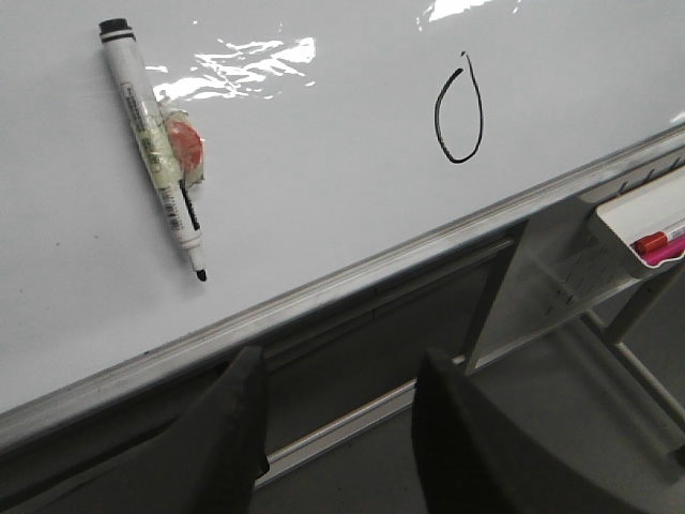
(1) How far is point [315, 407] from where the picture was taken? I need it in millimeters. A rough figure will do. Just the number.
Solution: 1115
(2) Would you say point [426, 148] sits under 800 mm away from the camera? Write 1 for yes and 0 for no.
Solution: 1
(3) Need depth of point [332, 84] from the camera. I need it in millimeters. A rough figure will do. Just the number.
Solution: 311
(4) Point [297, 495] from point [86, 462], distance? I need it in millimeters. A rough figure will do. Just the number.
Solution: 695
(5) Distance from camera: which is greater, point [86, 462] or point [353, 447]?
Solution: point [353, 447]
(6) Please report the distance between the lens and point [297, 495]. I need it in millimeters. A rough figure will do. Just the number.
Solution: 1013
